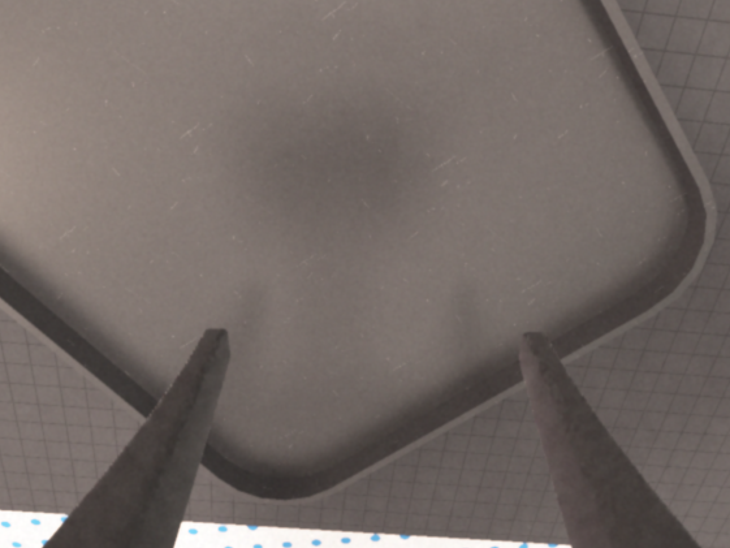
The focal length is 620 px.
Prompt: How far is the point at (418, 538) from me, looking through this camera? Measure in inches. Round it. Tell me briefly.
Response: From where the picture was taken, the point at (418, 538) is about 13 inches away.

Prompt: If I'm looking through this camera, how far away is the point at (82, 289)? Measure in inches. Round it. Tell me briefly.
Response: The distance from the camera to the point at (82, 289) is 10 inches.

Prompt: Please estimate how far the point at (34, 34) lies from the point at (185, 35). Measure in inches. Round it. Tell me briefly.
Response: The point at (34, 34) and the point at (185, 35) are 2 inches apart.

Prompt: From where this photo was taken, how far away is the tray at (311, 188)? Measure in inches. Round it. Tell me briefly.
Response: Measured from the camera, the tray at (311, 188) is 9 inches away.

